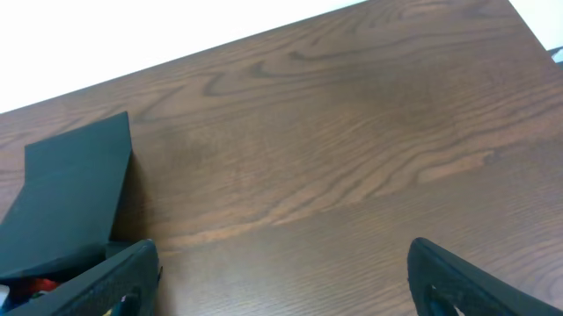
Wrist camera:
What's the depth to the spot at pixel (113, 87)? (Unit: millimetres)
Approx. 542 millimetres.
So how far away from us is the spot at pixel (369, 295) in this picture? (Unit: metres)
Approx. 0.376 metres.
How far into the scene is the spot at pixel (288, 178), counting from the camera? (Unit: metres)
Approx. 0.441 metres.
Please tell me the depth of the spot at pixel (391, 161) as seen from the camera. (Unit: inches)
Approx. 16.9 inches.
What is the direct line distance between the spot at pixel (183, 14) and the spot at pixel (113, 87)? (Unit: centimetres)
Approx. 19.8 centimetres.
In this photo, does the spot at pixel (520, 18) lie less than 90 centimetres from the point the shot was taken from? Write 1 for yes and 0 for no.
1
